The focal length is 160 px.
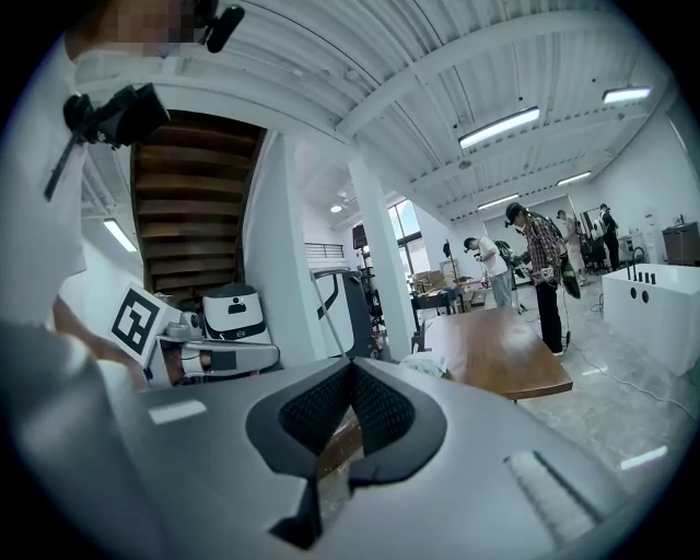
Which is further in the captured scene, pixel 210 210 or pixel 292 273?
pixel 210 210

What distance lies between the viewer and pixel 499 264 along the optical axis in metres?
2.003

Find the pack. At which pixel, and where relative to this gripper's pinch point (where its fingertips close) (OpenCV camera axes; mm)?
[426,362], offset (265, 245, 406)

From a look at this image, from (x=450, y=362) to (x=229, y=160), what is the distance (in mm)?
2274

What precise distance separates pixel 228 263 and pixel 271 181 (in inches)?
54.10

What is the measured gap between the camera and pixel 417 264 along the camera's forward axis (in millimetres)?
6506

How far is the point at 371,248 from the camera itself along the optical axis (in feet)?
5.500

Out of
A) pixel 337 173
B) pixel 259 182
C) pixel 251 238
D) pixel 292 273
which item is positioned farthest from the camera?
pixel 337 173

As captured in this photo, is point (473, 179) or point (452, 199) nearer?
point (473, 179)

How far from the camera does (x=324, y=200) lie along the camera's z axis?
6679 millimetres

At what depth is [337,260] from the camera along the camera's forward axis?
7.697 metres

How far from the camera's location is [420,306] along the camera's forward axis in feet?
6.270

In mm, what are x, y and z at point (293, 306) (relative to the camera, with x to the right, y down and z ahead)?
(-427, 215, 1158)

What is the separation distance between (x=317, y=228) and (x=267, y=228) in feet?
20.566

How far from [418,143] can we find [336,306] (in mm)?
2423

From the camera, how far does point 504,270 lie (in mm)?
1961

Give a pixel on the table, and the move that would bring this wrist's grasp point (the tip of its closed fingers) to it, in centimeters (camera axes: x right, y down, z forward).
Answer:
[498,351], offset (58.2, 24.0, 38.4)

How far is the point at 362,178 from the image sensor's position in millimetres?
1660

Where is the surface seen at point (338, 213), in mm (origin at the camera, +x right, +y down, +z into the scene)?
(-692, -3235, 8044)
